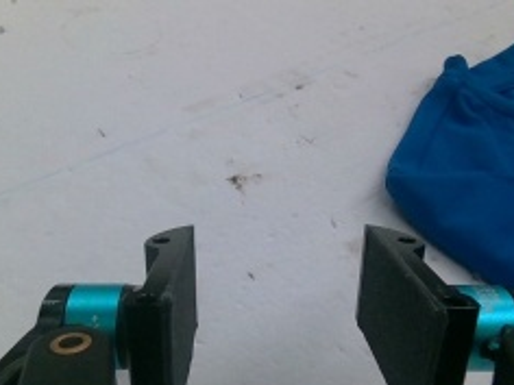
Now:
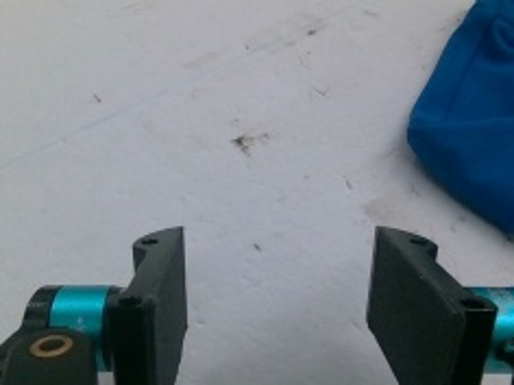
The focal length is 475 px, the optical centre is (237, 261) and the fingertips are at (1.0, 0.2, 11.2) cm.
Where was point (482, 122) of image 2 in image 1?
[451, 175]
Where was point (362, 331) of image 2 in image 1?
[345, 354]
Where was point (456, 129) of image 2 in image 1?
[428, 179]
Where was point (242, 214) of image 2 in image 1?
[237, 245]
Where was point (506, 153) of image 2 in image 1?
[471, 202]
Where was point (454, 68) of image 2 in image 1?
[425, 127]
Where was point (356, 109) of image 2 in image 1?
[339, 157]
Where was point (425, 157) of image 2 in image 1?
[401, 203]
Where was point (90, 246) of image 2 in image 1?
[94, 268]
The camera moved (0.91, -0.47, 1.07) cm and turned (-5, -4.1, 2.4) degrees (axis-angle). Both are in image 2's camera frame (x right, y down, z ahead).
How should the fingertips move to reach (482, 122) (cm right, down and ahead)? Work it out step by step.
Match in image 1: (451, 175)
Lens distortion: small, but there's too little parallax to triangulate reliably
Depth by eye ≈ 14.8 cm
Right of the camera = (x - centre x) * depth / focal length = (482 - 237) * 14.8 / 475 = 7.6 cm
Down from the camera = (y - centre y) * depth / focal length = (122 - 261) * 14.8 / 475 = -4.3 cm
Offset = (right, down, depth) - fingertips = (7.6, -4.3, 14.8) - (1.0, 0.2, 11.2) = (6.6, -4.5, 3.6) cm
Is that point where the fingertips would close? no
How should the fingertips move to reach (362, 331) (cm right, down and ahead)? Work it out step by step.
Match in image 1: (345, 354)
Lens distortion: small
Without the rotation = (345, 354) rotated by (5, 4.1, -2.4) degrees = (383, 308)
Disparity in y = 308 - 331 = -23 px
Pixels from centre = 308 - 261 = 47 px
Depth = (focal length * move down - pixels from centre * move ahead) / disparity = (475 * (-0.47) - 47 * 1.07) / (-23) = (-223.25 - 50.29) / (-23) = -273.54 / (-23) = 11.9 cm
Right of the camera = (x - centre x) * depth / focal length = (362 - 237) * 11.9 / 475 = 3.1 cm
Down from the camera = (y - centre y) * depth / focal length = (331 - 261) * 11.9 / 475 = 1.8 cm
Offset = (right, down, depth) - fingertips = (3.1, 1.8, 11.9) - (1.0, 0.2, 11.2) = (2.1, 1.6, 0.7) cm
Is that point where the fingertips would close? maybe
